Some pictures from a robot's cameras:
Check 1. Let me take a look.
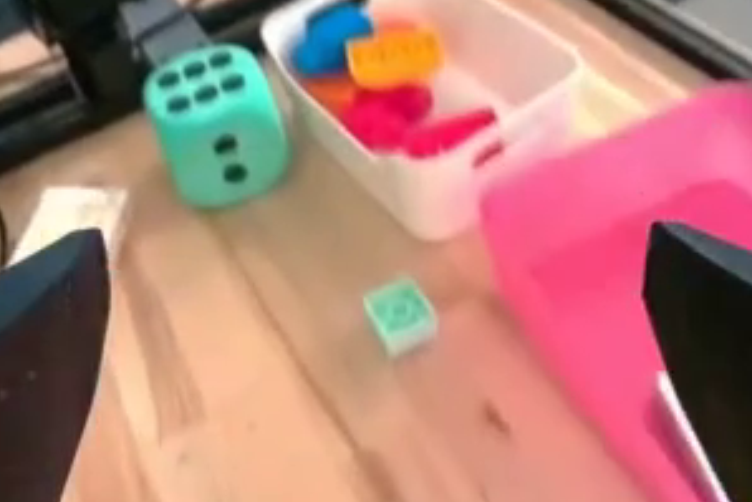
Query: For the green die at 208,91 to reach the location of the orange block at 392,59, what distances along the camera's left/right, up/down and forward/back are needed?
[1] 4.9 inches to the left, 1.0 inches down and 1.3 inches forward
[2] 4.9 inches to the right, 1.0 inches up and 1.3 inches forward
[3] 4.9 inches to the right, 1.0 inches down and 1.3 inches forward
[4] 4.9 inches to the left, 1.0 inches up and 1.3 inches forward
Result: [2] 4.9 inches to the right, 1.0 inches up and 1.3 inches forward
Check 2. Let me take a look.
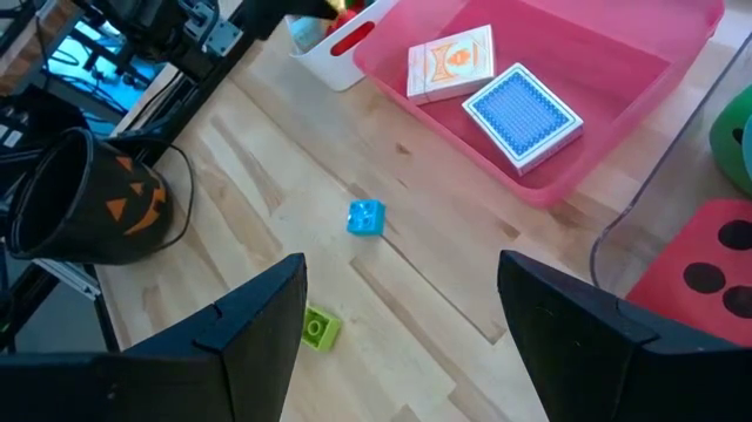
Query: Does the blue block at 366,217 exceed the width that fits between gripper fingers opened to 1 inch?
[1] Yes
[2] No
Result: [1] Yes
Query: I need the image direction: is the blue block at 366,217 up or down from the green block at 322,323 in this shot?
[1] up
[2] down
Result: [1] up
